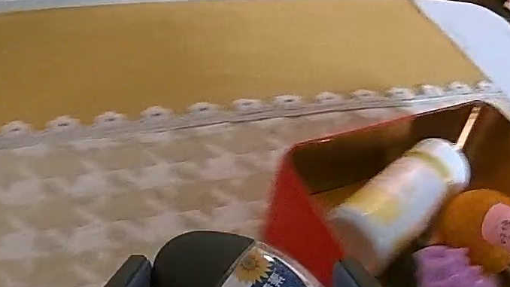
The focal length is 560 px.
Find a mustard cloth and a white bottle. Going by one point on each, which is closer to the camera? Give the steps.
Mustard cloth: pixel (37, 68), depth ≈ 44.1 cm
White bottle: pixel (400, 201), depth ≈ 30.8 cm
Comparison: 30.8 < 44.1
Answer: white bottle
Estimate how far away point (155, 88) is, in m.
0.440
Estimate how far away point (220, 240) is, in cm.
15.4
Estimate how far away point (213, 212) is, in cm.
35.4
